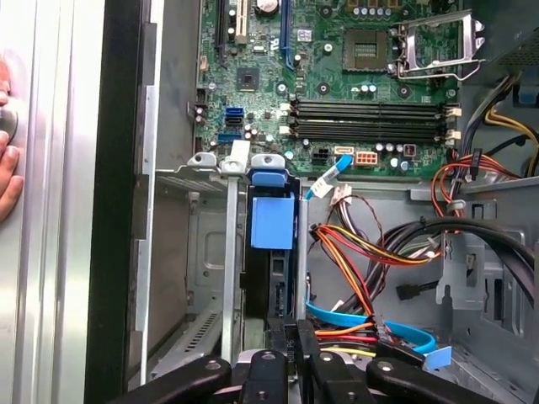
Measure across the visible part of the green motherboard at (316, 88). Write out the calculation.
Real span ~ 24.0 cm
Edge pixels: (198, 88), (456, 88)
Span in the image = 456 - 198 = 258 px
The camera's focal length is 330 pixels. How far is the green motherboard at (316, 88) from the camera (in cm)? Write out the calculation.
Depth = focal length * real span / span in the image = 330 * 24.0 / 258 = 30.7 cm
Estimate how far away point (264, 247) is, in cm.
17.0
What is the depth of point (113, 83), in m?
0.158
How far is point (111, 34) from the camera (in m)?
0.159
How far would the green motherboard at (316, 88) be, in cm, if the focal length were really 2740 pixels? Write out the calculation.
Depth = focal length * real span / span in the image = 2740 * 24.0 / 258 = 254.9 cm
